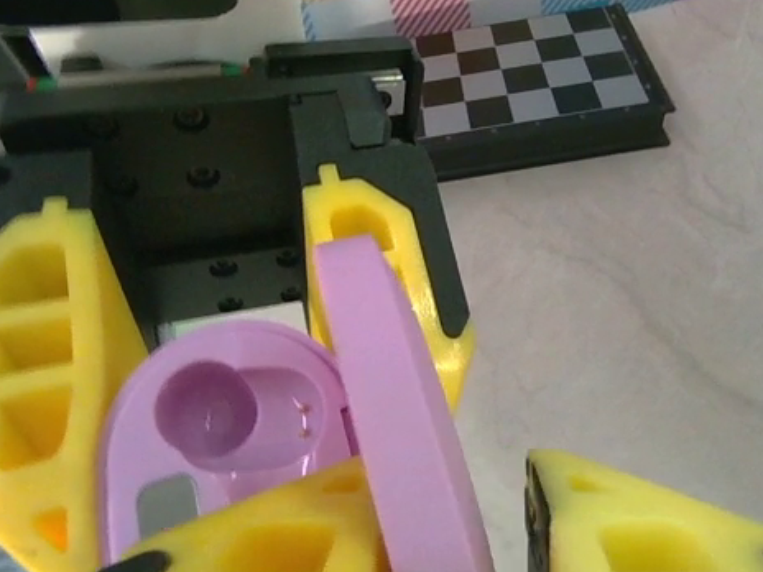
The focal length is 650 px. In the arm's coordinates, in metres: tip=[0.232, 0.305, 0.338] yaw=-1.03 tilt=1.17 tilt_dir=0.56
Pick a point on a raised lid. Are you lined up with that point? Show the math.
Raised lid: pixel (406, 454)
Spot straight below the gripper: (466, 484)
Offset right in the image ≈ -0.003 m
Offset up in the image ≈ -0.010 m, after correcting for the viewing angle (in raw pixels, the point is above the landing spot)
Image right, in the arm's axes = (cos(yaw), sin(yaw)) = (cos(-1.03), sin(-1.03)) = (0.515, -0.857)
Image up, in the arm's axes = (-sin(yaw), cos(yaw)) = (0.857, 0.515)
Move = offset right · image right + offset up · image up = -0.003 · (0.515, -0.857) + (-0.010) · (0.857, 0.515) = (-0.010, -0.003) m
Goal = tip + move = (0.232, 0.305) + (-0.010, -0.003) = (0.222, 0.302) m
Distance to move = √((-0.010)² + (-0.003)²) = 0.010 m
Lined up (within 0.02 m)? 0.010 < 0.02, so yes
